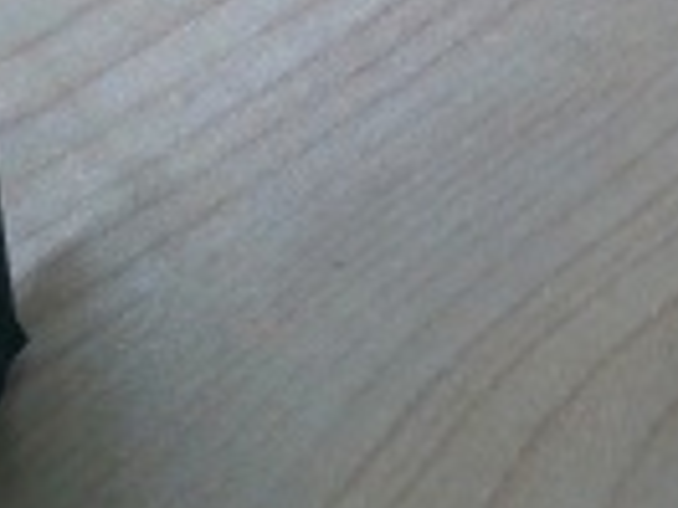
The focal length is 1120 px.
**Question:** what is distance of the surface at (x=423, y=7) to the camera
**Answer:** approx. 118 mm

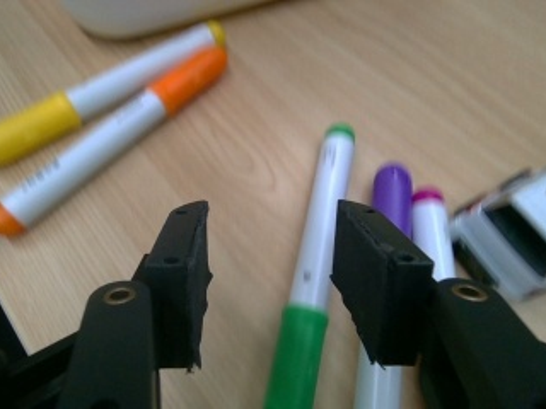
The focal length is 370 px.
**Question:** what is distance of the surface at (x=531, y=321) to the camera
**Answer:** approx. 161 mm

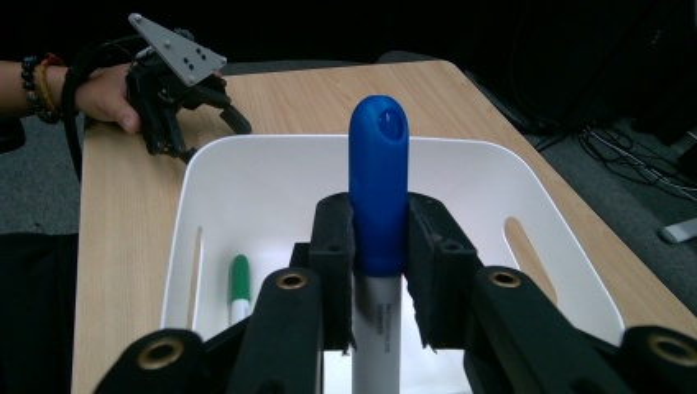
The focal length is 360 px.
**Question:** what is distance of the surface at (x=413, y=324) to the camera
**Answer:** approx. 339 mm

